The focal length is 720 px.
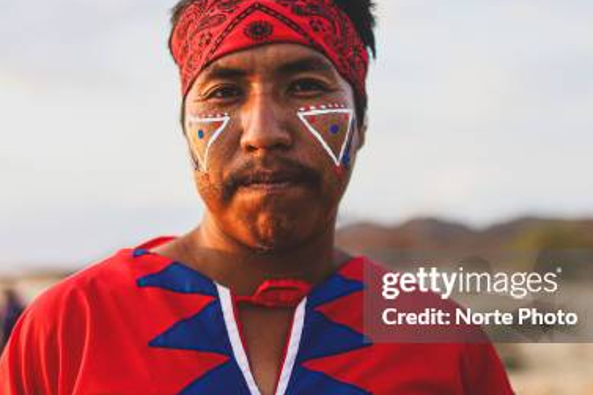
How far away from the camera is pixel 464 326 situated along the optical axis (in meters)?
2.27

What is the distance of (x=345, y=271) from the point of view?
2.30m

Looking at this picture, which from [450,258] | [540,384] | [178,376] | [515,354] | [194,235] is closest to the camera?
[178,376]

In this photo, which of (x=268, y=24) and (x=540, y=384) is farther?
(x=540, y=384)

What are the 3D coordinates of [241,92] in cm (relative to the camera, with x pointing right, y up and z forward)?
(-16, 31, 209)

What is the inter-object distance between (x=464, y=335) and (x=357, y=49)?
97cm

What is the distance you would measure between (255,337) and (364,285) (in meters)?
0.40

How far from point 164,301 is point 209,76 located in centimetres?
67

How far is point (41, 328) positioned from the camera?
6.43 feet

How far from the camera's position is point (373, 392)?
1972mm

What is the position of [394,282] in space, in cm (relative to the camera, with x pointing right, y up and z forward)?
(31, -27, 233)

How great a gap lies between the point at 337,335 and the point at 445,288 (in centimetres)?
122

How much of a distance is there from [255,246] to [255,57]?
0.55 meters

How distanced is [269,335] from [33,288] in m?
48.8

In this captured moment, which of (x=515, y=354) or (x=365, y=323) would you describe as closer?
(x=365, y=323)

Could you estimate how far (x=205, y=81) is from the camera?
2.13 meters

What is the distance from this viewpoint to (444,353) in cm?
212

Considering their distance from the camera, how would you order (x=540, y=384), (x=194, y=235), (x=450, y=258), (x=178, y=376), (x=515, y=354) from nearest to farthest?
(x=178, y=376), (x=194, y=235), (x=450, y=258), (x=540, y=384), (x=515, y=354)

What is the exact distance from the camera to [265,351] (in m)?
2.06

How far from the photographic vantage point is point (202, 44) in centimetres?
216

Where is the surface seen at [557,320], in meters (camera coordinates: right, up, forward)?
(1.39, -0.65, 3.88)

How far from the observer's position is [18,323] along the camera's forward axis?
2.03m
